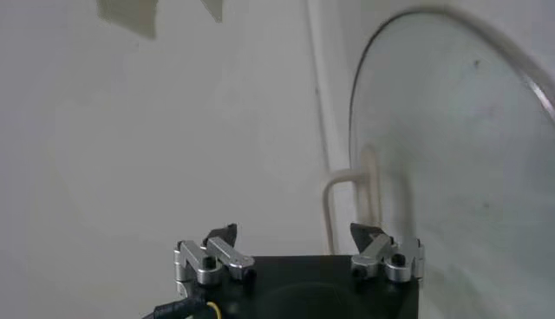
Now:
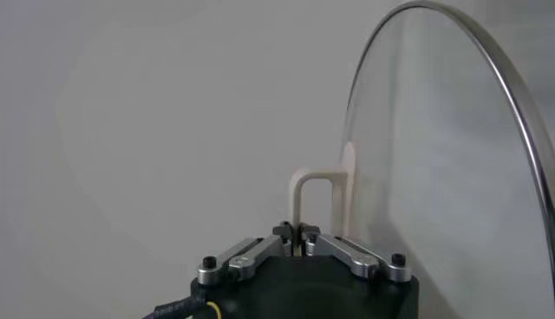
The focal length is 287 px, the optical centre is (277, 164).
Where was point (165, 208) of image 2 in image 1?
[125, 278]
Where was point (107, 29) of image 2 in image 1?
[59, 119]
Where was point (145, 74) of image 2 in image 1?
[96, 155]
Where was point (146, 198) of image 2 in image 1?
[105, 270]
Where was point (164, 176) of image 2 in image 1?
[121, 247]
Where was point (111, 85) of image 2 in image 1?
[65, 168]
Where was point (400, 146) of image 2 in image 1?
[335, 197]
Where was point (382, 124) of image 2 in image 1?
[320, 176]
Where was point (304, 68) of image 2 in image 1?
[241, 134]
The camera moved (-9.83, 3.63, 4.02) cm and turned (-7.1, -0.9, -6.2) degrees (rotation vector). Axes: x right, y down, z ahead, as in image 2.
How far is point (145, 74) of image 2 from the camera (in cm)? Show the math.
In image 1: (96, 155)
Lens distortion: small
With the camera's turn undone = (96, 155) rotated by (7.1, 0.9, 6.2) degrees = (103, 100)
Disparity in x = 103 − 145 = -42 px
Pixels from centre = 103 − 277 = -174 px
Depth = (focal length × move right − pixels from centre × move ahead) ÷ disparity = (287 × (-9.83) − (-174) × 4.02) ÷ (-42) = (-2821.21 − (-699.48)) ÷ (-42) = -2121.73 ÷ (-42) = 50.5 cm
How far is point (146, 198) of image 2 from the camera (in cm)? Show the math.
In image 1: (105, 270)
Lens distortion: small
With the camera's turn undone = (105, 270) rotated by (7.1, 0.9, 6.2) degrees = (108, 213)
Disparity in x = 108 − 146 = -38 px
Pixels from centre = 108 − 277 = -169 px
Depth = (focal length × move right − pixels from centre × move ahead) ÷ disparity = (287 × (-9.83) − (-169) × 4.02) ÷ (-38) = (-2821.21 − (-679.38)) ÷ (-38) = -2141.83 ÷ (-38) = 56.4 cm
